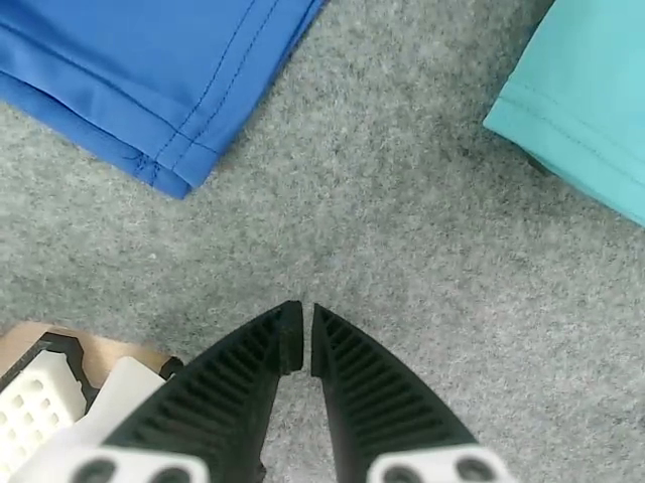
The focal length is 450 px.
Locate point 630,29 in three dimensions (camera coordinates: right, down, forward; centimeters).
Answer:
(9.8, -7.0, 14.9)

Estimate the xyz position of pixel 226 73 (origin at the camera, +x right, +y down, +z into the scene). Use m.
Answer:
(-0.041, -0.065, 0.175)

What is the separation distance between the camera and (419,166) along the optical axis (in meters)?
0.195

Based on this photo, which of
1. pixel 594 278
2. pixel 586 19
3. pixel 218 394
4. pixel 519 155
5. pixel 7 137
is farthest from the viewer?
pixel 594 278

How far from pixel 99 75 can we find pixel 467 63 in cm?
14.2

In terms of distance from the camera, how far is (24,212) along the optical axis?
0.182 metres

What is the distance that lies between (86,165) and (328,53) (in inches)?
4.11

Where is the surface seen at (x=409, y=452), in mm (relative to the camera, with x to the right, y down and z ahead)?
(13, 36, 78)

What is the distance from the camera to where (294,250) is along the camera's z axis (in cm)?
19.9

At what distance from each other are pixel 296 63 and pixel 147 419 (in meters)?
0.141

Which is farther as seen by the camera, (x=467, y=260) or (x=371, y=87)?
(x=467, y=260)

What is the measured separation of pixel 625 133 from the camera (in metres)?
0.160

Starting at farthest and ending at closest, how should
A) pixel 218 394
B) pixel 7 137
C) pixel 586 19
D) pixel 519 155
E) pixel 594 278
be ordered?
pixel 594 278
pixel 519 155
pixel 7 137
pixel 586 19
pixel 218 394

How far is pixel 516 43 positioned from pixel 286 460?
8.69 inches

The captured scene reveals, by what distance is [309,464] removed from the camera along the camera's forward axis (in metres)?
0.234

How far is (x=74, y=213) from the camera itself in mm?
184

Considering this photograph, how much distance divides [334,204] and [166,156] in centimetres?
7.0

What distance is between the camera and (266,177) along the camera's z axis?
0.617 ft

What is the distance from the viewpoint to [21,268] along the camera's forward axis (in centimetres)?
18.8

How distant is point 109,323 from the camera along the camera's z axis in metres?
0.198

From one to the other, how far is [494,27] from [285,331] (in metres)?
0.148

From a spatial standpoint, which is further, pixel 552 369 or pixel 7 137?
pixel 552 369
